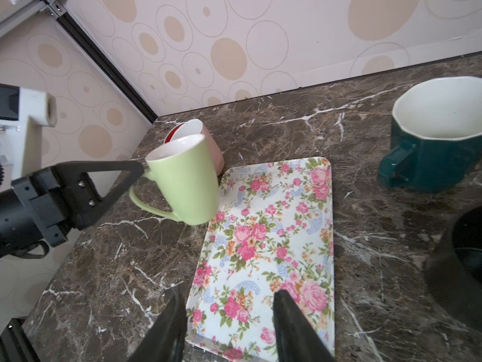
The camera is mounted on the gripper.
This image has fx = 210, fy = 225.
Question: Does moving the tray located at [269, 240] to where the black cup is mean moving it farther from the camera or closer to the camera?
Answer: closer

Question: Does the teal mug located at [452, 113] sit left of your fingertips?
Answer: No.

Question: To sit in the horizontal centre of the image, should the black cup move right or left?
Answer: left

